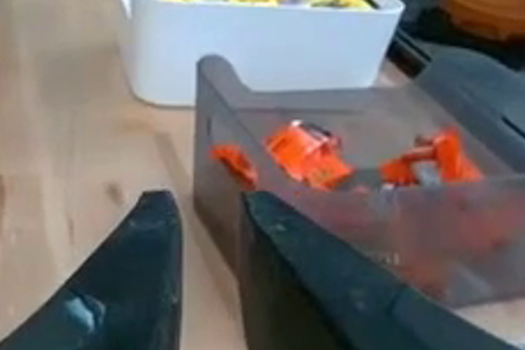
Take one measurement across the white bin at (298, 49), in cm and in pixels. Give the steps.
True size ~ 18.6 cm
Edges: (127, 24), (397, 24)
Size in pixels = 397 - 127 = 270 px
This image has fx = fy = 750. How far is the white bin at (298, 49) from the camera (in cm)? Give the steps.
Depth = focal length * true size / size in pixels = 750 * 18.6 / 270 = 51.7 cm
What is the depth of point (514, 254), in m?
0.358
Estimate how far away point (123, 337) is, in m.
0.064
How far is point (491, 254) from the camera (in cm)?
35.0
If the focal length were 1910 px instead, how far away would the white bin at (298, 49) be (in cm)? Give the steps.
Depth = focal length * true size / size in pixels = 1910 * 18.6 / 270 = 131.6 cm
